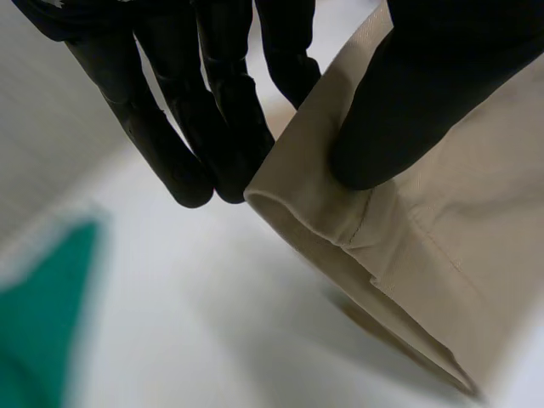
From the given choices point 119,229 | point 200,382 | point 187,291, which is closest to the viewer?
point 200,382

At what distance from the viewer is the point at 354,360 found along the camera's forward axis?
0.28 m

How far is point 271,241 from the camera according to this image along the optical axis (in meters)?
0.39

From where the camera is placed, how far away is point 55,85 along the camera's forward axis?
559mm

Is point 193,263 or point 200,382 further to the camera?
point 193,263

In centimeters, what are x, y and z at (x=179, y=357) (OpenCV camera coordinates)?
(-8.9, 14.5, 31.9)

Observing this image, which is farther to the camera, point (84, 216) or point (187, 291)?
point (84, 216)

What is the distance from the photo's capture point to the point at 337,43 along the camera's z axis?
59.2 centimetres

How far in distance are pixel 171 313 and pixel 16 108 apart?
1.477 ft

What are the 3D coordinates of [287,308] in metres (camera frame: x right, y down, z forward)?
(0.015, 0.100, 0.326)

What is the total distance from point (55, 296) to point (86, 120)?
0.34m

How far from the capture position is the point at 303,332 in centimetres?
30.8

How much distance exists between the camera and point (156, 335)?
13.34 inches

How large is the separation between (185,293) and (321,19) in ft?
2.11

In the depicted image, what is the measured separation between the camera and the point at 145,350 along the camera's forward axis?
0.33 meters

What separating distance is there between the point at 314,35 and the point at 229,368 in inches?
25.05

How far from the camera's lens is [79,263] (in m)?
0.44
